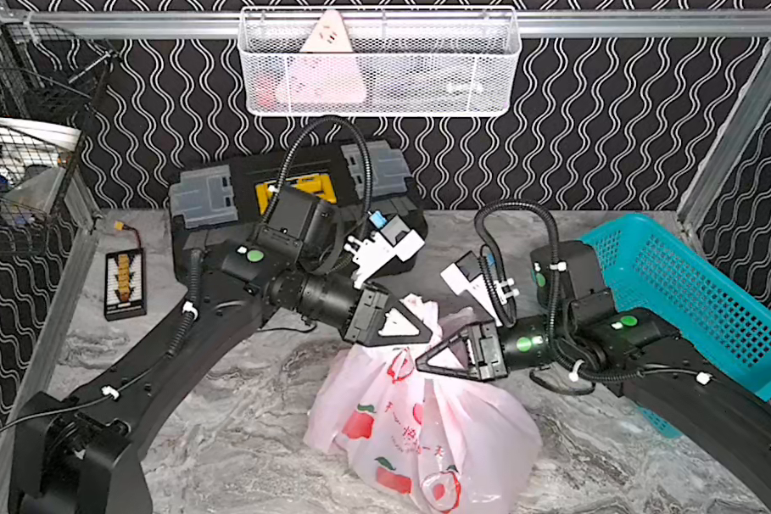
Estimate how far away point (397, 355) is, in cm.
72.6
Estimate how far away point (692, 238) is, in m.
1.267
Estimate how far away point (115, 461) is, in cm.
43.7
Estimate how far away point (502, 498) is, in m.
0.784
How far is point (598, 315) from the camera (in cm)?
65.8
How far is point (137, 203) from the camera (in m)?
1.254
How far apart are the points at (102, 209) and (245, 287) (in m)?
0.816
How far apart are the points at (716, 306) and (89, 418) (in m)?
0.955
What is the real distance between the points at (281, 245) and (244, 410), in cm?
40.4
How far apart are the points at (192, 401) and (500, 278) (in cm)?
52.4
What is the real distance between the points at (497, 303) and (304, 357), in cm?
45.0
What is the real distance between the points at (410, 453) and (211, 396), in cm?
35.7
